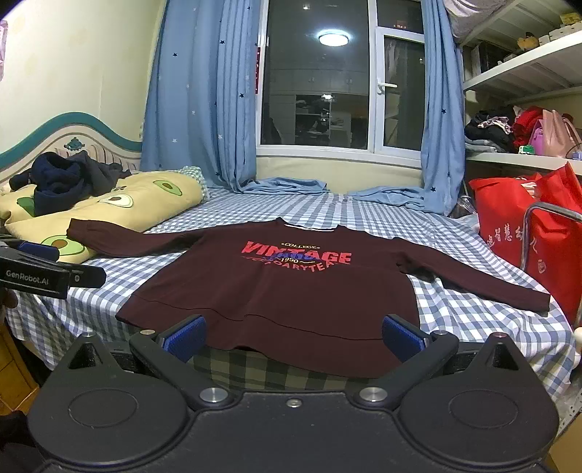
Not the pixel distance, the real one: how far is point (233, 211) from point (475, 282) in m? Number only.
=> 0.945
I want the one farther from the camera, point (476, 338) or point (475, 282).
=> point (475, 282)
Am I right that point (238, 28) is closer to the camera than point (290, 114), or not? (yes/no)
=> Yes
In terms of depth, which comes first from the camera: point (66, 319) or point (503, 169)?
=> point (66, 319)
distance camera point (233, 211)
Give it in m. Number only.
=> 1.132
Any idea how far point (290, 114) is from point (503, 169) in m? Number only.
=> 1.440
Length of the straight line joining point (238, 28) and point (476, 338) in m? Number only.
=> 1.923
